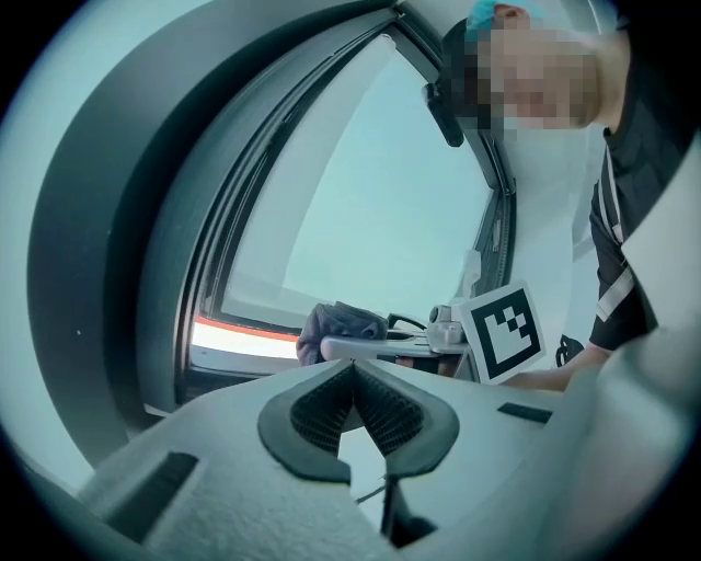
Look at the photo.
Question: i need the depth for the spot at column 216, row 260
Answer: 19.0 centimetres

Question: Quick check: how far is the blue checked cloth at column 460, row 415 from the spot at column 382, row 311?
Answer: Not found

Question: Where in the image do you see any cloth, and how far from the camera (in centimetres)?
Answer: column 341, row 325, 15.3 centimetres

